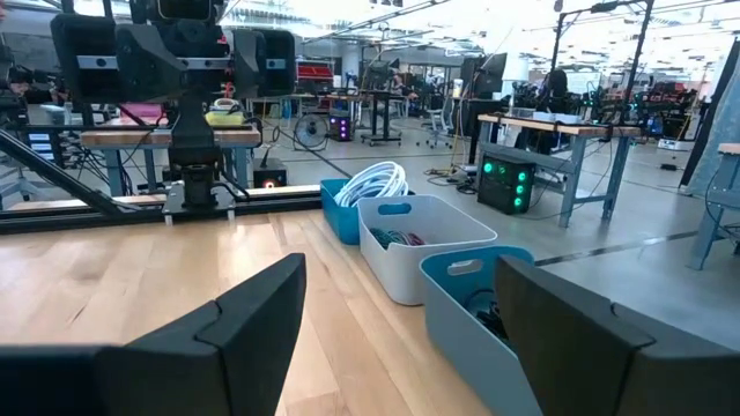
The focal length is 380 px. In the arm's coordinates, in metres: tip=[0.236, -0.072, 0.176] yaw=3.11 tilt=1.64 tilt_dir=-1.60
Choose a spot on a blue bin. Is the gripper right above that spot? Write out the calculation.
Blue bin: at (458, 272)
Where the gripper would land: below the image
Error right in the image ≈ 0.091 m
Error up in the image ≈ 0.280 m
Image right, in the arm's axes = (cos(yaw), sin(yaw)) = (cos(3.11), sin(3.11)) = (-1.000, 0.032)
Image up, in the arm's axes = (-sin(yaw), cos(yaw)) = (-0.032, -1.000)
Move = error right × image right + error up × image up = 0.091 × (-1.000, 0.032) + 0.280 × (-0.032, -1.000) = (-0.100, -0.277) m
New position = tip + move = (0.236, -0.072) + (-0.100, -0.277) = (0.136, -0.349) m
Distance to move = √((-0.100)² + (-0.277)²) = 0.294 m
Lined up (within 0.02 m)? 0.294 ≥ 0.02, so no
